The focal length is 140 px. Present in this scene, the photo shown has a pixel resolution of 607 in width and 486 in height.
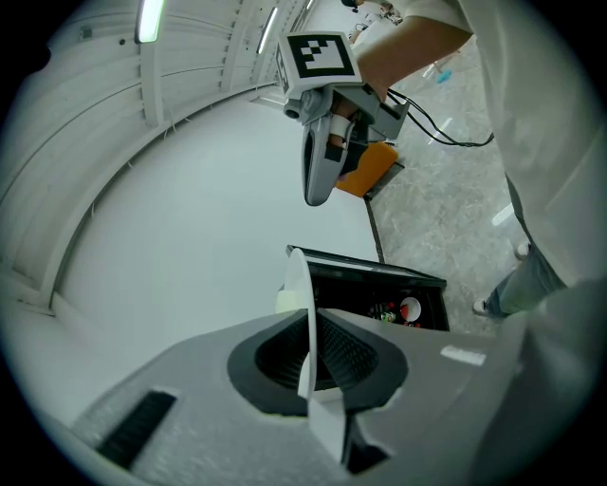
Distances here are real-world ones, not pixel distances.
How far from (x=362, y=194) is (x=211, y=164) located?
168.8 cm

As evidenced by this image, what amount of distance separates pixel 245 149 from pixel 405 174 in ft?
5.74

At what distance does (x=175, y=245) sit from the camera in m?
0.73

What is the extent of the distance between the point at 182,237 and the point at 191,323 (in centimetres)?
53.7

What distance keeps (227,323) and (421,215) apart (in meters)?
1.63

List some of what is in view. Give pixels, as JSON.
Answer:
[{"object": "plate", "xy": [312, 324]}, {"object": "block", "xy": [289, 301]}]

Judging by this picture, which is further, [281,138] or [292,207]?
[281,138]

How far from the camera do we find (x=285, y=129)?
1958 millimetres

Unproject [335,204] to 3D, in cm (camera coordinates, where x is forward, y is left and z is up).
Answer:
(144.9, -30.3, 36.8)

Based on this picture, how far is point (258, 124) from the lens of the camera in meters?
1.76

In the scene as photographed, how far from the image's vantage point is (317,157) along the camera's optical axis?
0.14 m

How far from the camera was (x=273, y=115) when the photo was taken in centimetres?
214.3

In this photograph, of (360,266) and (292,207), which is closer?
(360,266)

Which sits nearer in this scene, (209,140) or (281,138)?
(209,140)

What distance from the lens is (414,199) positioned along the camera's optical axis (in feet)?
3.65

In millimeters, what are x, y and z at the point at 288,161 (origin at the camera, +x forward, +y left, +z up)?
(1530, 201, 904)

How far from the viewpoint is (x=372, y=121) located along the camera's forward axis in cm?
12.6

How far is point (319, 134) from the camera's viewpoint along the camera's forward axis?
0.13 metres
